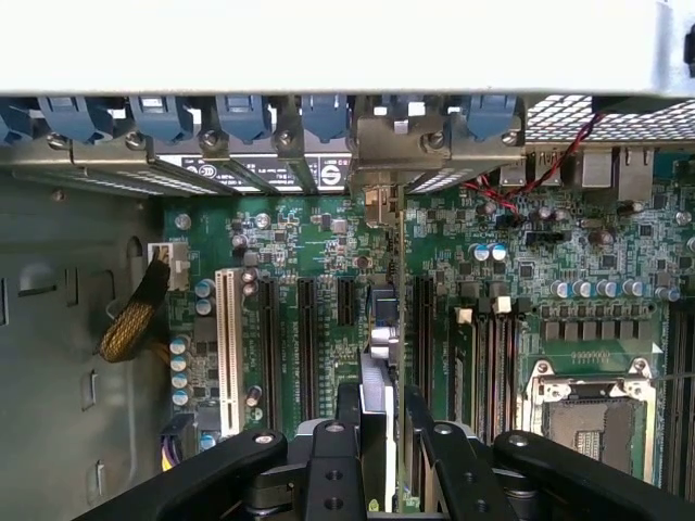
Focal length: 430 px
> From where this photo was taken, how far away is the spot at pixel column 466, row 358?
9.1 in
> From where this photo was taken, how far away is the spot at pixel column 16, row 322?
5.2 in
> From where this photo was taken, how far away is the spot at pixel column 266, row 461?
3.7 in
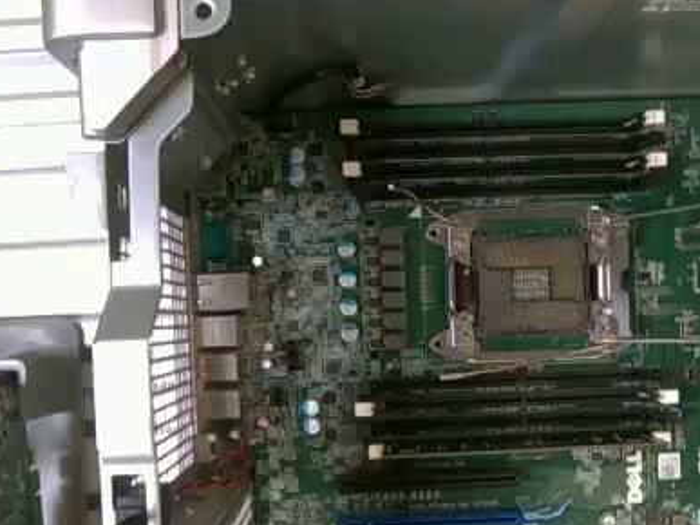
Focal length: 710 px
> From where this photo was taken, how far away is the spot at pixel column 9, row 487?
12.5 in
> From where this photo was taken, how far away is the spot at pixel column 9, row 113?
15.2 in
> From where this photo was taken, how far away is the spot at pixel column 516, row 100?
14.2 in
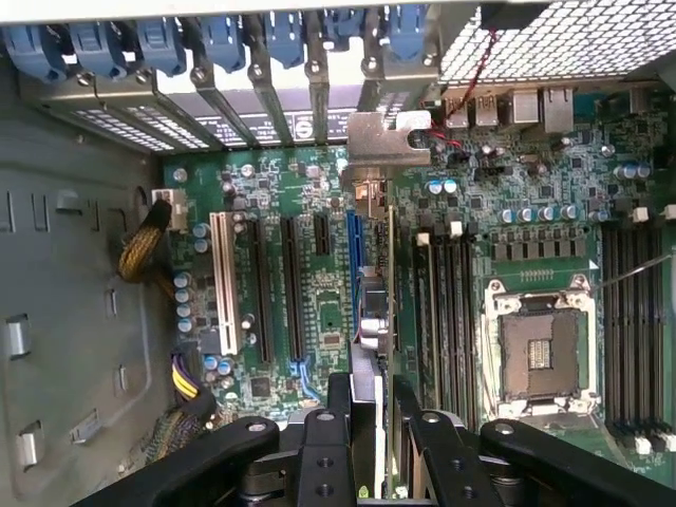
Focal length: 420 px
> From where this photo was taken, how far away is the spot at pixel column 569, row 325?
10.5 in
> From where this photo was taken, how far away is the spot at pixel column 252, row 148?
10.0 in
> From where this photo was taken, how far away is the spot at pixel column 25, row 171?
5.8 in
